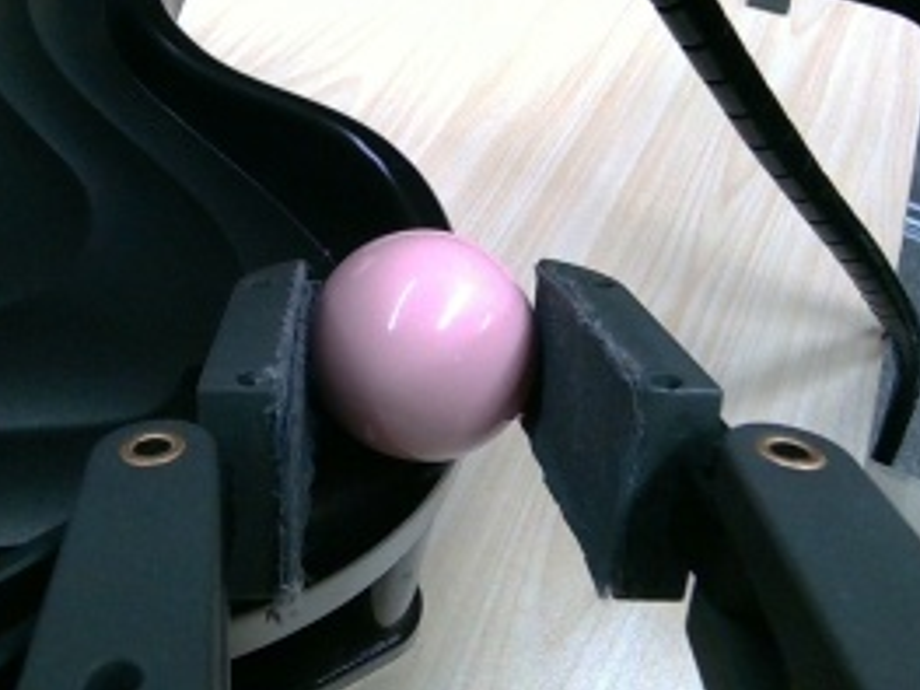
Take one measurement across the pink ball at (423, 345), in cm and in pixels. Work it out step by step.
Physical size ≈ 2.9 cm
Edges: (423, 229), (423, 460)
Size in pixels = 460 − 229 = 231 px
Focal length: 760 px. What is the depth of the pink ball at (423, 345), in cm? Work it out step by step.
Depth = focal length × physical size ÷ size in pixels = 760 × 2.9 ÷ 231 = 9.5 cm
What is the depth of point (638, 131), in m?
0.342
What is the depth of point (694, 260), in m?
0.293
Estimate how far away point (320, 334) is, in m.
0.095
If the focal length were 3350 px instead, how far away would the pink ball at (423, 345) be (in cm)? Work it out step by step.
Depth = focal length × physical size ÷ size in pixels = 3350 × 2.9 ÷ 231 = 42.1 cm
